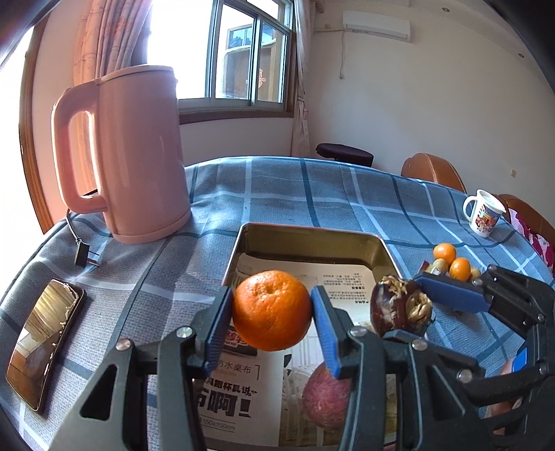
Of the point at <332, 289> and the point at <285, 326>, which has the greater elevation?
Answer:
The point at <285, 326> is higher.
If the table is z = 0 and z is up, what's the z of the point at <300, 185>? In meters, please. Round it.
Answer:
Its height is 0.03 m.
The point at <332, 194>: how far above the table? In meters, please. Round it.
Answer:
Its height is 0.02 m.
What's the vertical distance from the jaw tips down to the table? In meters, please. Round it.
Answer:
The tips are 0.05 m up.
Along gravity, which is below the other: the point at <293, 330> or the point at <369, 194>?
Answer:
It's the point at <369, 194>.
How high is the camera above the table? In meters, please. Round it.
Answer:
It's 0.15 m up.
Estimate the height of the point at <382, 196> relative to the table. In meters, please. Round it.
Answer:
Its height is 0.02 m.
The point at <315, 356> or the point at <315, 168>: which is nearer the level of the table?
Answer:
It's the point at <315, 356>.
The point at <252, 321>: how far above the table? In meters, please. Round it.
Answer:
Its height is 0.06 m.
